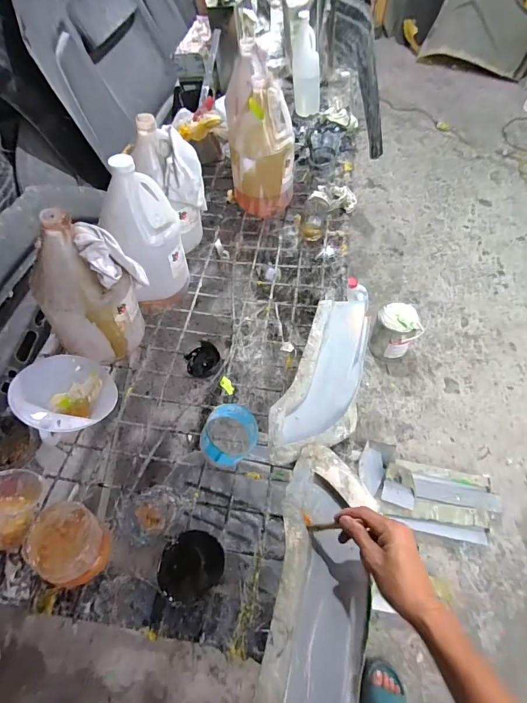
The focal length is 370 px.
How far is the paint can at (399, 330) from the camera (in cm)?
152.3
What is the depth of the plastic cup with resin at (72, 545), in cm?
49.5
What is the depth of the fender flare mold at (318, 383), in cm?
69.1
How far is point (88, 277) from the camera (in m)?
0.57
